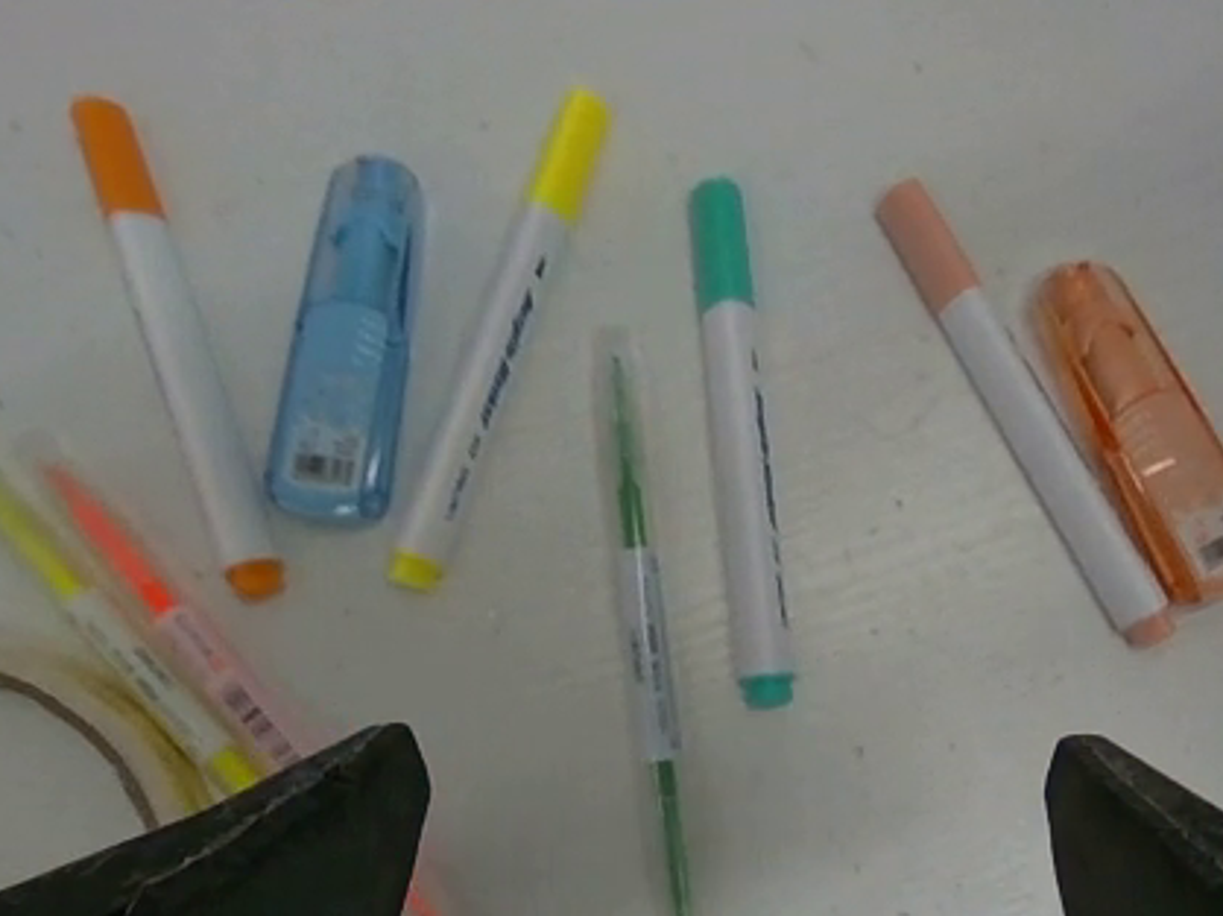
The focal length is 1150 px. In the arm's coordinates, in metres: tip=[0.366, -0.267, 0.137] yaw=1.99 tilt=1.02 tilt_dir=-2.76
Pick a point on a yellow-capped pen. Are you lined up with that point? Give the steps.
Yellow-capped pen: pixel (574, 141)
Going straight down, the gripper lands at: (717, 771)
Offset right in the image ≈ -0.035 m
Offset up in the image ≈ 0.145 m
Image right, in the arm's axes = (cos(yaw), sin(yaw)) = (cos(1.99), sin(1.99)) = (-0.407, 0.913)
Image up, in the arm's axes = (-sin(yaw), cos(yaw)) = (-0.913, -0.407)
Move = offset right × image right + offset up × image up = -0.035 × (-0.407, 0.913) + 0.145 × (-0.913, -0.407) = (-0.118, -0.091) m
New position = tip + move = (0.366, -0.267) + (-0.118, -0.091) = (0.248, -0.358) m
Length of the move = √((-0.118)² + (-0.091)²) = 0.149 m
Lined up (within 0.02 m)? 0.149 ≥ 0.02, so no
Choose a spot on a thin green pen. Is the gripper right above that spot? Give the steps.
Thin green pen: pixel (639, 575)
Going straight down, the gripper lands at: (717, 771)
Offset right in the image ≈ -0.018 m
Offset up in the image ≈ 0.043 m
Image right, in the arm's axes = (cos(yaw), sin(yaw)) = (cos(1.99), sin(1.99)) = (-0.407, 0.913)
Image up, in the arm's axes = (-sin(yaw), cos(yaw)) = (-0.913, -0.407)
Move = offset right × image right + offset up × image up = -0.018 × (-0.407, 0.913) + 0.043 × (-0.913, -0.407) = (-0.032, -0.034) m
New position = tip + move = (0.366, -0.267) + (-0.032, -0.034) = (0.334, -0.301) m
Length of the move = √((-0.032)² + (-0.034)²) = 0.047 m
Lined up (within 0.02 m)? 0.047 ≥ 0.02, so no
